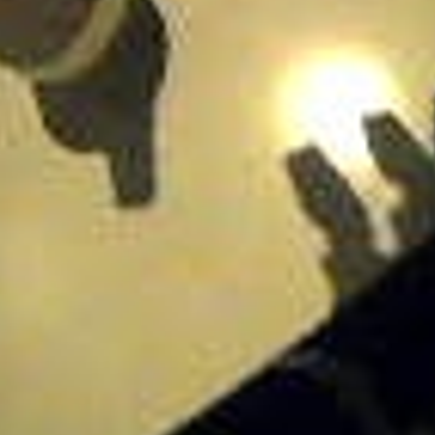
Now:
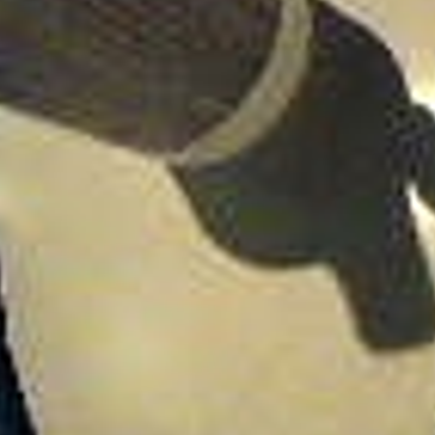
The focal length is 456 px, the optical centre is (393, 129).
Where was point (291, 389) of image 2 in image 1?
[75, 225]
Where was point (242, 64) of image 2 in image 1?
[68, 21]
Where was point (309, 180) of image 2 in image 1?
[105, 97]
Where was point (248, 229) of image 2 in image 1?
[67, 124]
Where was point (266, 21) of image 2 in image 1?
out of view
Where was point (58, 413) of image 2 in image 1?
out of view
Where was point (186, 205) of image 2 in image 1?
[36, 106]
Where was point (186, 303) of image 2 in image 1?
[26, 169]
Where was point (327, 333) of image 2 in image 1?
[99, 192]
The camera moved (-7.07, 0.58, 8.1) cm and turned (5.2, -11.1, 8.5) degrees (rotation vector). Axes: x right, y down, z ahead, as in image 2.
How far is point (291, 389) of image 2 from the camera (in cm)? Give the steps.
Same point in image 1: (75, 225)
Lens distortion: too large to triangulate
Depth by eye ≈ 11.8 cm
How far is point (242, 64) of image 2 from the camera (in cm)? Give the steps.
Same point in image 1: (68, 21)
Lens distortion: too large to triangulate
Depth by eye ≈ 11.7 cm
